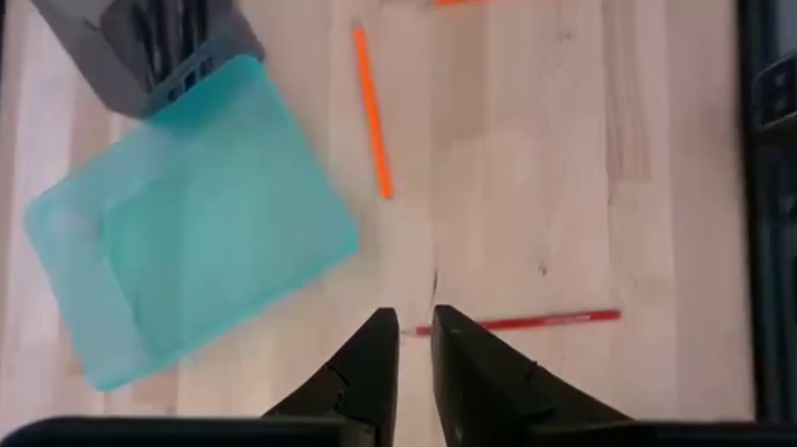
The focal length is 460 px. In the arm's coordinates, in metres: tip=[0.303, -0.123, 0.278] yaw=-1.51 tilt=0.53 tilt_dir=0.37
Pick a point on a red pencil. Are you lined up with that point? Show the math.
Red pencil: at (517, 323)
Going straight down, the gripper lands at: (438, 328)
Error right in the image ≈ 0.065 m
Error up in the image ≈ 0.004 m
Image right, in the arm's axes = (cos(yaw), sin(yaw)) = (cos(-1.51), sin(-1.51)) = (0.061, -0.998)
Image up, in the arm's axes = (-sin(yaw), cos(yaw)) = (0.998, 0.061)
Move = error right × image right + error up × image up = 0.065 × (0.061, -0.998) + 0.004 × (0.998, 0.061) = (0.008, -0.065) m
Target = tip + move = (0.303, -0.123) + (0.008, -0.065) = (0.311, -0.188) m
Distance to move = √(0.008² + (-0.065)²) = 0.065 m
Lined up (within 0.02 m)? 0.065 ≥ 0.02, so no
